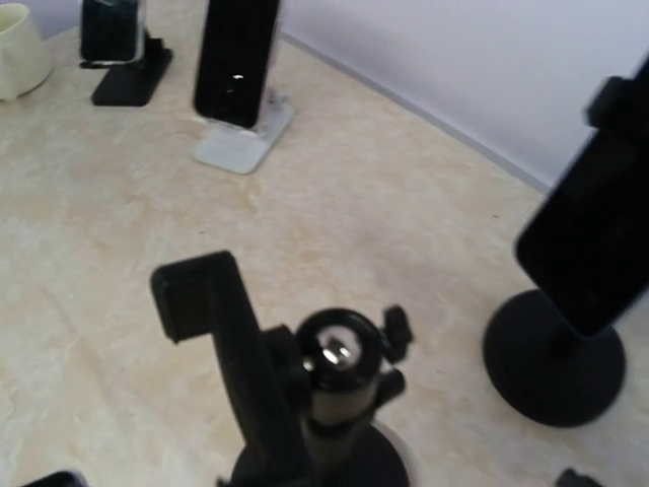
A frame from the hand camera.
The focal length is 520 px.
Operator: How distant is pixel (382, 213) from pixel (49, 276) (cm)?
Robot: 29.4 centimeters
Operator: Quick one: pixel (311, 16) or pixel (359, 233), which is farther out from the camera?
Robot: pixel (311, 16)
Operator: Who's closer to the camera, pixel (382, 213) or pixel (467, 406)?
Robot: pixel (467, 406)
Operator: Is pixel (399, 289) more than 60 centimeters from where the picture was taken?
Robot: no
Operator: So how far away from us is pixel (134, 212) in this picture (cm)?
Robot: 45.2 centimeters
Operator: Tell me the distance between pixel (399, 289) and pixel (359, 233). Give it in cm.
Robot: 6.4 centimeters
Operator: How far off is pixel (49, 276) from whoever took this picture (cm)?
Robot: 40.6 centimeters
